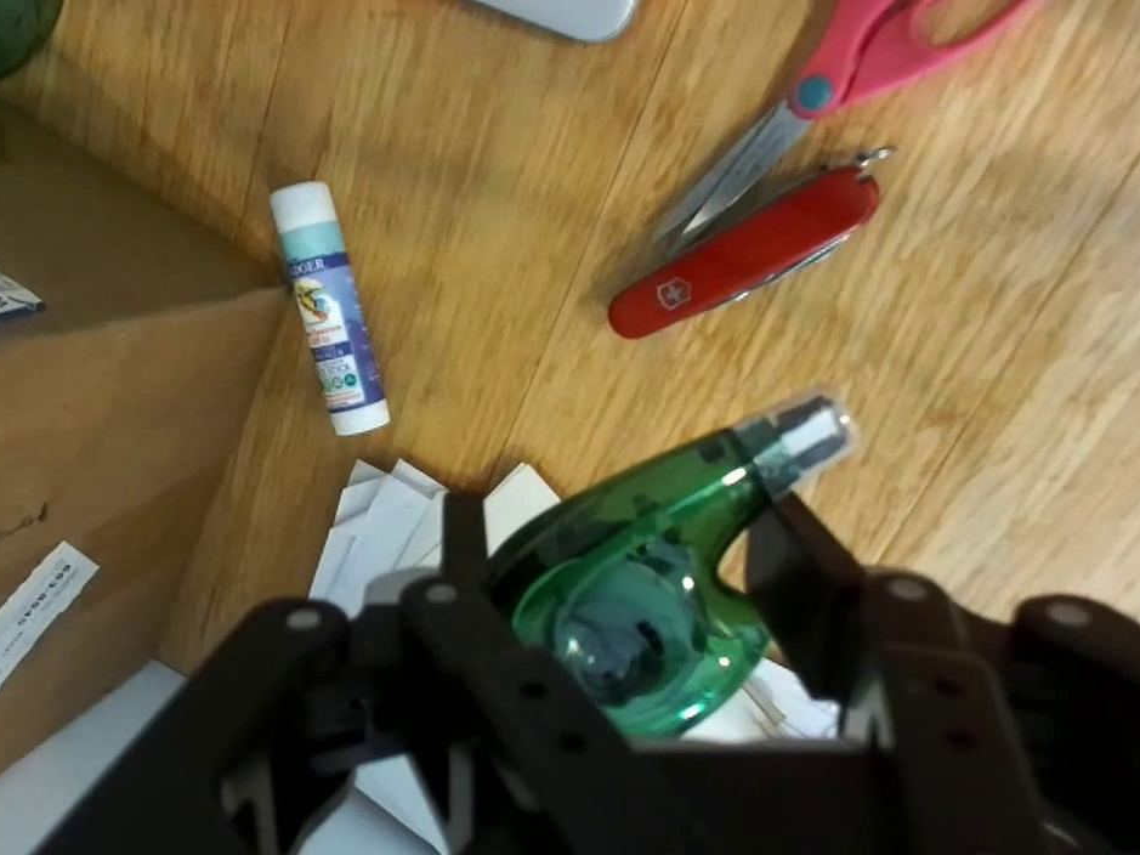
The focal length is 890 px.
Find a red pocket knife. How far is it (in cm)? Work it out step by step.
Location: (794, 228)
Opposite edges: (741, 220), (775, 279)
Size in pixels = sqrt((775 - 741)^2 + (279 - 220)^2) = 68 px
Actual size: about 2.1 cm
Depth = focal length * actual size / size in pixels = 890 * 2.1 / 68 = 27.5 cm
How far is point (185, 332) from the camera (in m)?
0.29
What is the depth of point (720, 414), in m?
0.31
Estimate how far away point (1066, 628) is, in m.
0.11
